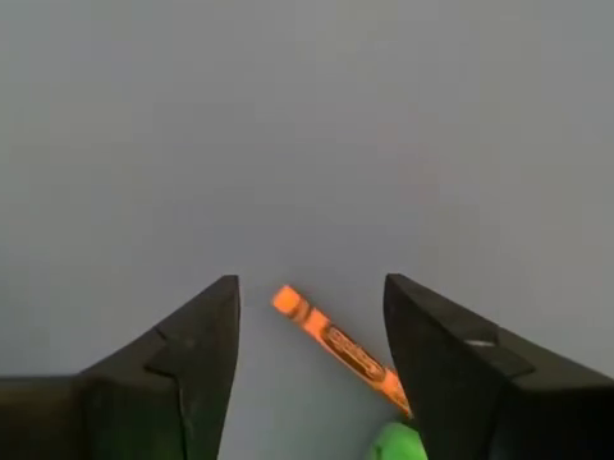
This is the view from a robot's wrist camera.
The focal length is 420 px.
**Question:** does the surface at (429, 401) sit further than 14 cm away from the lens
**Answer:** no

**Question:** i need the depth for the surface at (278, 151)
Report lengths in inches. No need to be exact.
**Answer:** Roughly 5 in.

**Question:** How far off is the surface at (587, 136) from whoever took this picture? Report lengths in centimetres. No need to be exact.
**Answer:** About 15 cm from the camera.

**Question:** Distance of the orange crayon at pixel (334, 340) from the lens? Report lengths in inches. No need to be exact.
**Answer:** Estimated at 6 in.

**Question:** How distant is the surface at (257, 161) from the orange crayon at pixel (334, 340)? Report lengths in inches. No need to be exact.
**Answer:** Somewhere around 3 in.

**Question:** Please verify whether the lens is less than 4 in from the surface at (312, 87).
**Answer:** no

